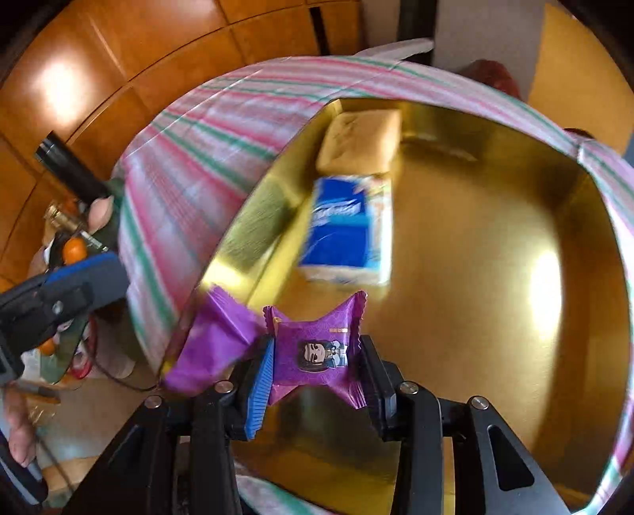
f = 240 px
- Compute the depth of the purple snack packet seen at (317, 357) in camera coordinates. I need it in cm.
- Approximately 10.5 cm.
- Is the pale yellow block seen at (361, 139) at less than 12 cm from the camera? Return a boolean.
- false
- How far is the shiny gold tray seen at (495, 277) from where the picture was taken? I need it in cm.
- 13.9 cm.
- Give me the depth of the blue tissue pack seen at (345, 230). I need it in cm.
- Depth: 14.8 cm.
